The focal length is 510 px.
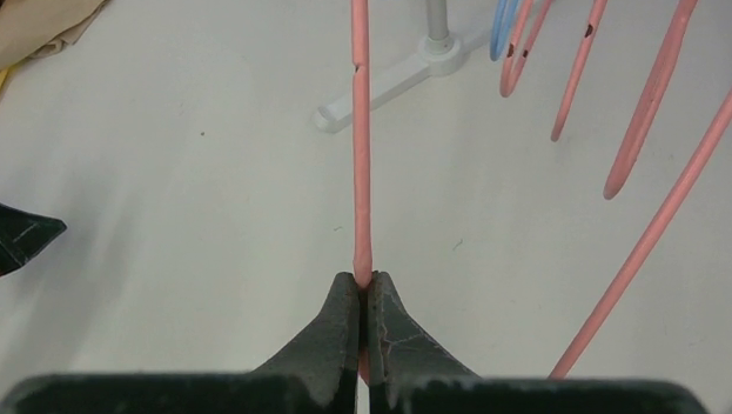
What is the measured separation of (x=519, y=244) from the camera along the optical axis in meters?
0.537

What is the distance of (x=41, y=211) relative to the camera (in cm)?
66.7

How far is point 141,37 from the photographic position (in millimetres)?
791

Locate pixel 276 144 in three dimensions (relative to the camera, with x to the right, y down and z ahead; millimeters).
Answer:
(-114, -80, 653)

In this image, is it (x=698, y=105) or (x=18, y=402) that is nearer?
(x=18, y=402)

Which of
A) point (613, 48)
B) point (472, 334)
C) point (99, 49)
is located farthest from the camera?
point (99, 49)

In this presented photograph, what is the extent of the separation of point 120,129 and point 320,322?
70.6 centimetres

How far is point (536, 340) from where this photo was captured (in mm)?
489

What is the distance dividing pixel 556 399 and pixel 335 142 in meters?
0.616

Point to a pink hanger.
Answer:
[358,117]

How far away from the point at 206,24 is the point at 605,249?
64.1cm

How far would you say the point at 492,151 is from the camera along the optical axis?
59.5cm

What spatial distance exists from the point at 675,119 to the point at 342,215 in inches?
15.56

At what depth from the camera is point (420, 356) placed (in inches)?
3.30

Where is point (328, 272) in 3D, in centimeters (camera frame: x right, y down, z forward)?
(-4.1, 7.2, 56.0)

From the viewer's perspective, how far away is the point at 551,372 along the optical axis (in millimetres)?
473

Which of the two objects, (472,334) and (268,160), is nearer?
(472,334)

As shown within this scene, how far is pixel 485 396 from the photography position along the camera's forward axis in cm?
3.3
